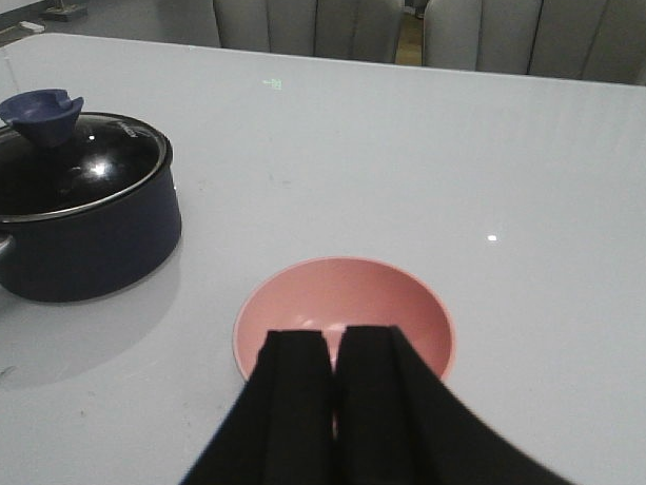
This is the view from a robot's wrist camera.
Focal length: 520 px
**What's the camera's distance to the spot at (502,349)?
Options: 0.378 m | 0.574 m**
0.378 m

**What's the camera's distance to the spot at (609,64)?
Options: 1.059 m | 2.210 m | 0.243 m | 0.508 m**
1.059 m

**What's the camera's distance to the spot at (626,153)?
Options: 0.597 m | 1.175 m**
0.597 m

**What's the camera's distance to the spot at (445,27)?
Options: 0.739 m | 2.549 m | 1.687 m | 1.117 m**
1.117 m

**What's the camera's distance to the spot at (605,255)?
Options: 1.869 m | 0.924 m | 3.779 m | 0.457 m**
0.457 m

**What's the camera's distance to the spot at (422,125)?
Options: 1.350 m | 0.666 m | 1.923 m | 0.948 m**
0.666 m

